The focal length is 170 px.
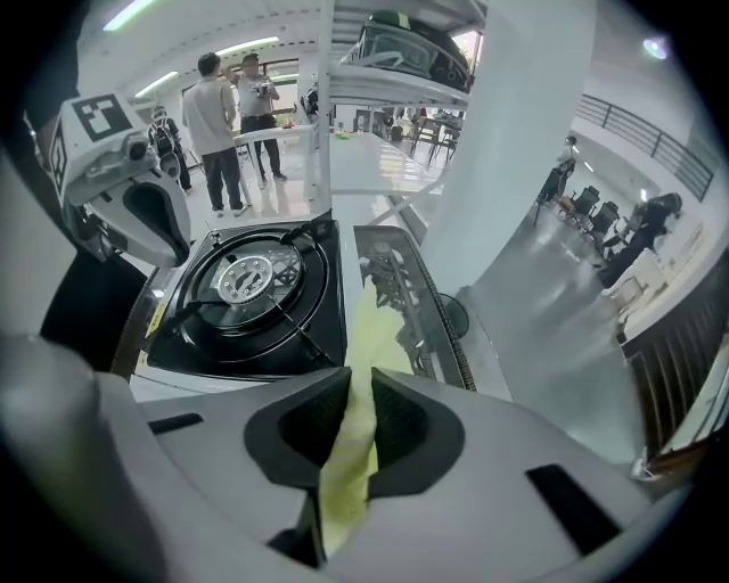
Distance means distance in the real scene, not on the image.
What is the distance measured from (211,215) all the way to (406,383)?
8.135ft

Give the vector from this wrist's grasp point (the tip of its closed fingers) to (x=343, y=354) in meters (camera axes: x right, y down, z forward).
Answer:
(-0.006, 0.002, 0.024)

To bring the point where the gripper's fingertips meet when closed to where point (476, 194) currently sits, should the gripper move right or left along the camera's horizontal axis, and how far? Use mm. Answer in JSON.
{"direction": "right", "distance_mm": 382}

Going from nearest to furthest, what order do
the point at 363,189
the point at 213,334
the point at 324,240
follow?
the point at 213,334
the point at 324,240
the point at 363,189

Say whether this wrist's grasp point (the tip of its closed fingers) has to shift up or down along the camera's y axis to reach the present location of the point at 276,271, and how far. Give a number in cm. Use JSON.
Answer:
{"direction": "up", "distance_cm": 6.9}

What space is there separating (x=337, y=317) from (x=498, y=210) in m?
0.64

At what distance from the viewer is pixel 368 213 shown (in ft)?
4.54

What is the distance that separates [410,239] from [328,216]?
0.21m

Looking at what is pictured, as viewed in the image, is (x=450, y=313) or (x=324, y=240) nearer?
(x=324, y=240)

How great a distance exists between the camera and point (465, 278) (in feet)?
2.39

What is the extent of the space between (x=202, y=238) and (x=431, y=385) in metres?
0.35

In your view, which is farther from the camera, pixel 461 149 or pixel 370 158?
pixel 370 158

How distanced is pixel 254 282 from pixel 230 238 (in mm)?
104

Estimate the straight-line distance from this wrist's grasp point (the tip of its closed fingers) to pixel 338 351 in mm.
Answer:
28

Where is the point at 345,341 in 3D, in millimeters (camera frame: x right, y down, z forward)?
(-12, 46, 138)

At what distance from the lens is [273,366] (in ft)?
0.40

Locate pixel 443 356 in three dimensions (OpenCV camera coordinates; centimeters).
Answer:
(11.8, 10.1, 21.8)

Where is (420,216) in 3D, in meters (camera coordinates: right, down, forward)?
(0.422, -0.476, 1.107)

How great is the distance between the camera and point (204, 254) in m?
0.19

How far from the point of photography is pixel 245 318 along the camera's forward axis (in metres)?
0.14

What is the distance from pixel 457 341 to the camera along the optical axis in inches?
9.01

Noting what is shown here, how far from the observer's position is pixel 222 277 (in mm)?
171

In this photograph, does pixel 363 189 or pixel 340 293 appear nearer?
pixel 340 293

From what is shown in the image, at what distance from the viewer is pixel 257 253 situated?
0.655ft

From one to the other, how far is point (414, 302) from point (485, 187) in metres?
0.47

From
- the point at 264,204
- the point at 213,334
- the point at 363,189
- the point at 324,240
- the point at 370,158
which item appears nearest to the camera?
the point at 213,334

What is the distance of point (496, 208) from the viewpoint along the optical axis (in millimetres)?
458
